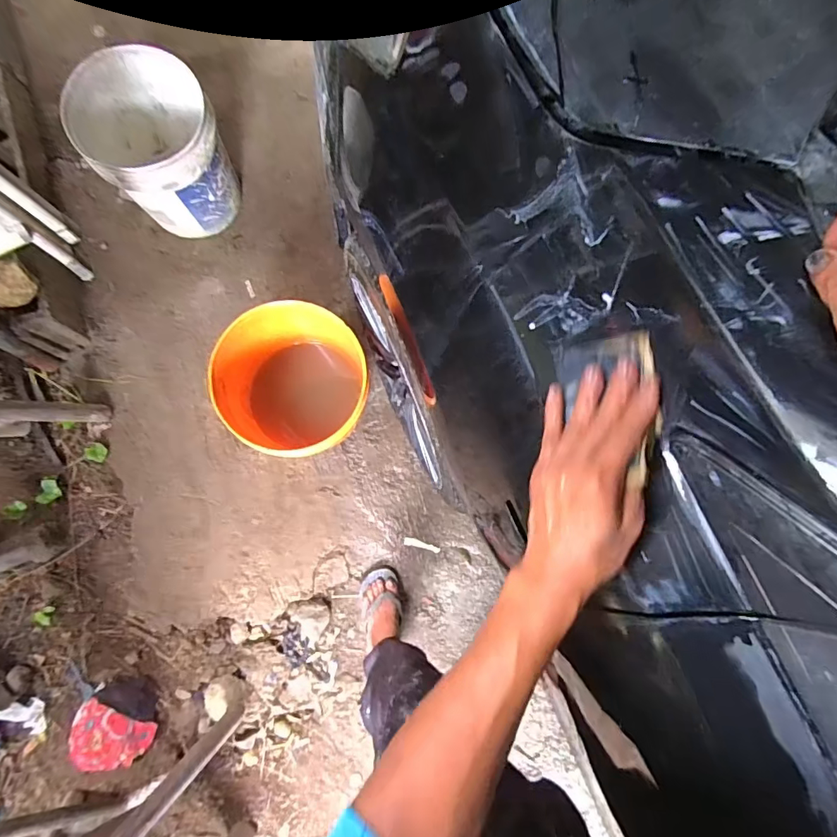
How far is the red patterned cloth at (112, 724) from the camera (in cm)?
107.3
